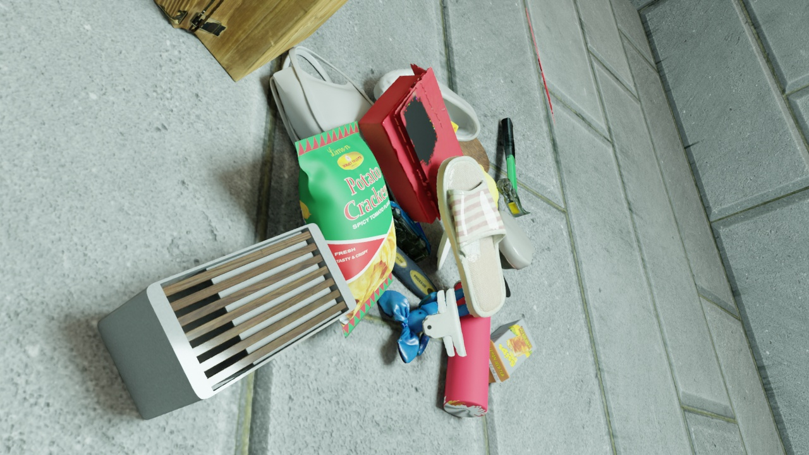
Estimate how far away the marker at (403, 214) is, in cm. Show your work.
Edges: (387, 190), (426, 239)
Actual size parallel to the image plane ≈ 10.7 cm
Apparent size = √((426 - 387)² + (239 - 190)²) = 63 px
Focal length ≈ 580 px
Distance = focal length · actual size / apparent size = 580 · 10.7 / 63 = 98.5 cm
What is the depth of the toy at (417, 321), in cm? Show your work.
Edges: (380, 310), (467, 310)
Actual size parallel to the image plane ≈ 13.6 cm
Apparent size = 467 - 380 = 87 px
Distance = focal length · actual size / apparent size = 580 · 13.6 / 87 = 90.7 cm
